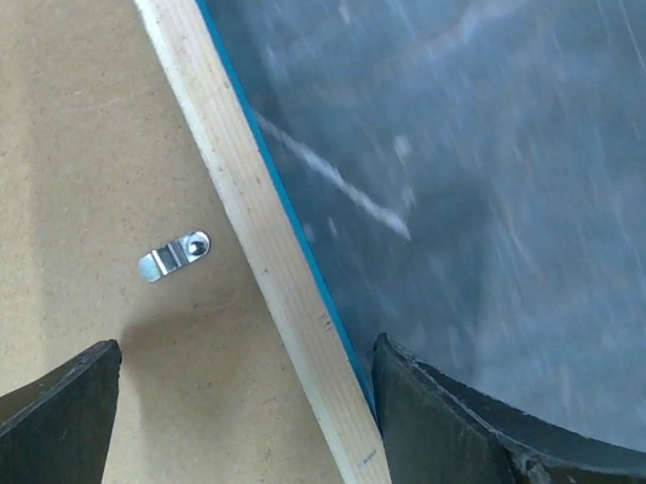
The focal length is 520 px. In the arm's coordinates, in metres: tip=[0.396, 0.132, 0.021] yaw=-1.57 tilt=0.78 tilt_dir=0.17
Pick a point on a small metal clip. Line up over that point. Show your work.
Small metal clip: at (186, 248)
Spot straight below the gripper: (249, 344)
Gap right in the picture ≈ -0.018 m
Gap up in the picture ≈ 0.029 m
Picture right, in the arm's axes = (cos(yaw), sin(yaw)) = (cos(-1.57), sin(-1.57)) = (0.001, -1.000)
Picture up, in the arm's axes = (-sin(yaw), cos(yaw)) = (1.000, 0.001)
Move = gap right × picture right + gap up × picture up = -0.018 × (0.001, -1.000) + 0.029 × (1.000, 0.001) = (0.029, 0.018) m
Goal = tip + move = (0.396, 0.132) + (0.029, 0.018) = (0.425, 0.150) m
Distance to move = √(0.029² + 0.018²) = 0.034 m
Lined up already (within 0.02 m)? 0.034 ≥ 0.02, so no
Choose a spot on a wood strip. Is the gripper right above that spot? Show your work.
Wood strip: at (307, 344)
Spot straight below the gripper: (249, 344)
Gap right in the picture ≈ 0.018 m
Gap up in the picture ≈ 0.002 m
Picture right, in the arm's axes = (cos(yaw), sin(yaw)) = (cos(-1.57), sin(-1.57)) = (0.001, -1.000)
Picture up, in the arm's axes = (-sin(yaw), cos(yaw)) = (1.000, 0.001)
Move = gap right × picture right + gap up × picture up = 0.018 × (0.001, -1.000) + 0.002 × (1.000, 0.001) = (0.002, -0.018) m
Goal = tip + move = (0.396, 0.132) + (0.002, -0.018) = (0.398, 0.114) m
Distance to move = √(0.002² + (-0.018)²) = 0.018 m
Lined up (within 0.02 m)? 0.018 < 0.02, so yes
